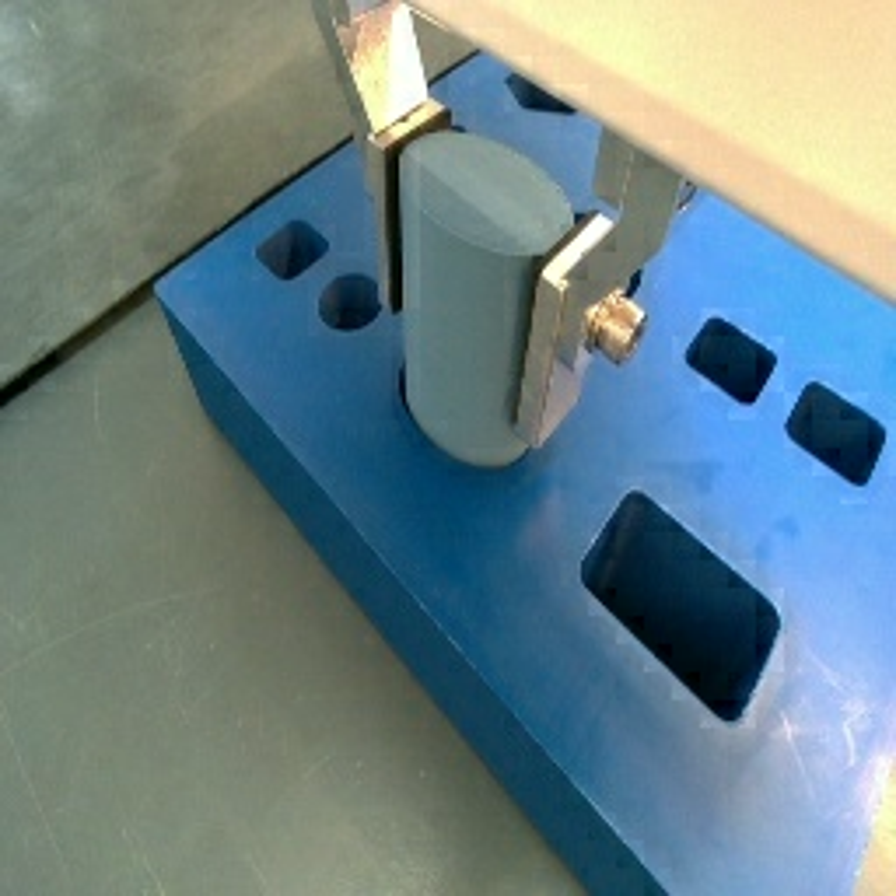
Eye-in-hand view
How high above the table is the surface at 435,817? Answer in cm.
0.0

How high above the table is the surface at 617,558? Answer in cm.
2.4

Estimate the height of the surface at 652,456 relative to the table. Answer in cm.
4.8

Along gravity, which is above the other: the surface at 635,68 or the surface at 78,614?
surface at 635,68

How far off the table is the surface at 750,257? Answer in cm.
4.8

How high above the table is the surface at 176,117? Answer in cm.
3.9

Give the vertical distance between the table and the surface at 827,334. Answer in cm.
4.8

